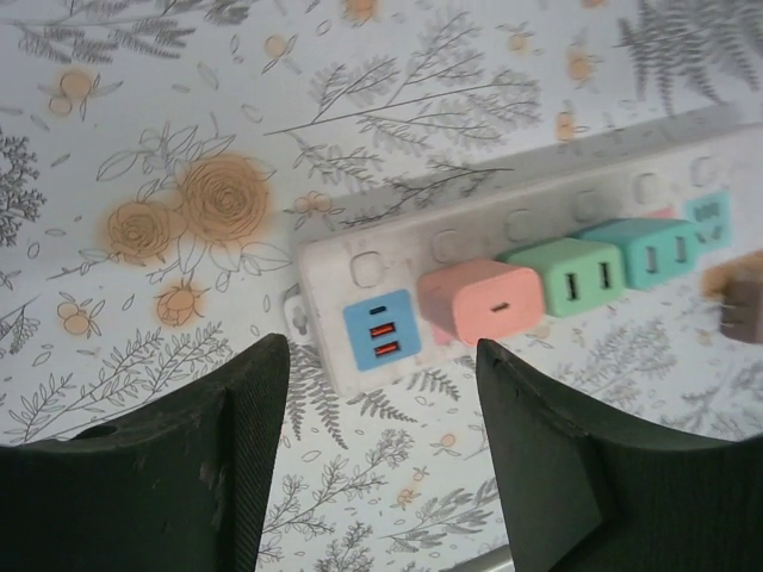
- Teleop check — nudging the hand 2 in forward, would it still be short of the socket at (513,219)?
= Yep.
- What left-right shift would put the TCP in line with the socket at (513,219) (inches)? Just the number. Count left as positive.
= -3
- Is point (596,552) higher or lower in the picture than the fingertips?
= Lower.
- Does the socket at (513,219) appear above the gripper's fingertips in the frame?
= Yep.
